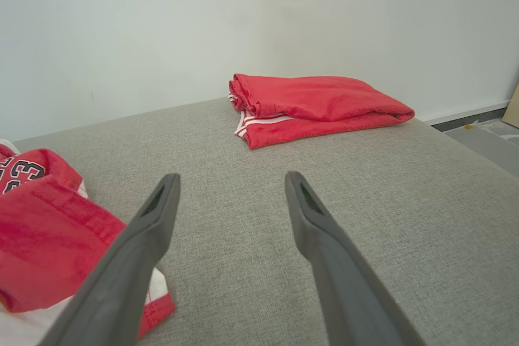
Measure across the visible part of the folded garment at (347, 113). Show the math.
True span ≈ 22.5 cm
Opposite edges: (238, 111), (414, 115)
Apparent span = √((414 − 238)² + (115 − 111)²) = 176 px
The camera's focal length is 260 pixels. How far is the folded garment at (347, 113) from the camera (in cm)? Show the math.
Depth = focal length × true span / apparent span = 260 × 22.5 / 176 = 33.2 cm
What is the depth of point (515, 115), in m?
0.841
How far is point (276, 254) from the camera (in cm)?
18.9
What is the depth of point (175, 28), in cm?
53.7
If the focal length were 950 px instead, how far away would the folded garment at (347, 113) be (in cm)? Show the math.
Depth = focal length × true span / apparent span = 950 × 22.5 / 176 = 121.4 cm
